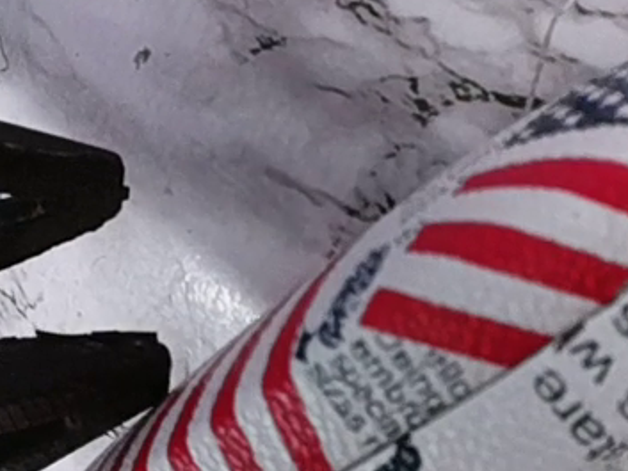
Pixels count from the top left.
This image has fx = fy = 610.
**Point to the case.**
(434, 340)

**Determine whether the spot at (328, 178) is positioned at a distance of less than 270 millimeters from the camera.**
Yes

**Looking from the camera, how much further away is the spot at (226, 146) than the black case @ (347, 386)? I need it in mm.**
Not visible

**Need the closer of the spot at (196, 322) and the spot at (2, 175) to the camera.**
The spot at (2, 175)

